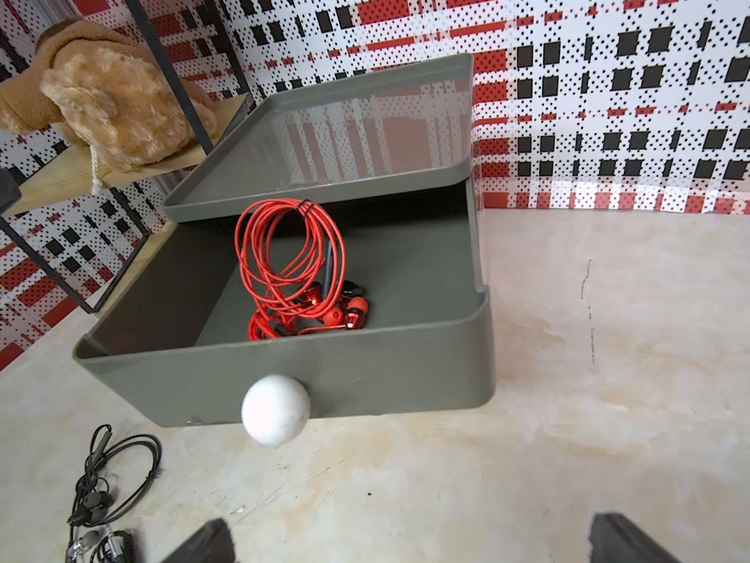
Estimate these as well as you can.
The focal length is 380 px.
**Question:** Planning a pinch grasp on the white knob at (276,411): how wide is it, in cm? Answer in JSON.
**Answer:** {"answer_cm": 2.8}

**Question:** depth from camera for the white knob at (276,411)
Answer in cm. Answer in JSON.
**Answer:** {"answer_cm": 16.0}

